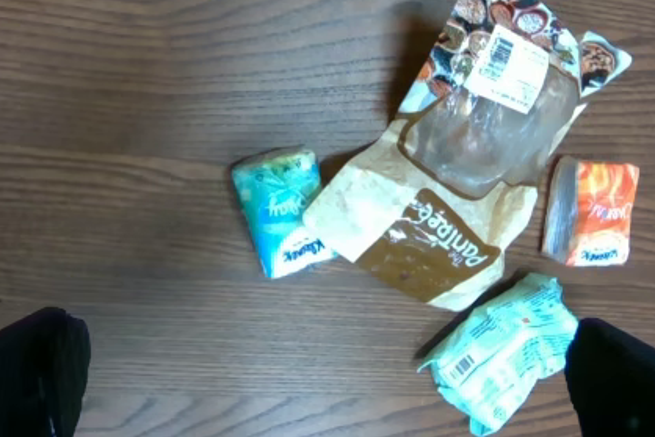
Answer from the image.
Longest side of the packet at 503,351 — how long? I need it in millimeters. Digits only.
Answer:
108
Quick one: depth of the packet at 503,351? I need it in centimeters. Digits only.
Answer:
35.9
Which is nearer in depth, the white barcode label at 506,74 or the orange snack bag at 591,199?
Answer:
white barcode label
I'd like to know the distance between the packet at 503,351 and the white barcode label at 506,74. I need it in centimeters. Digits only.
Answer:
19.8
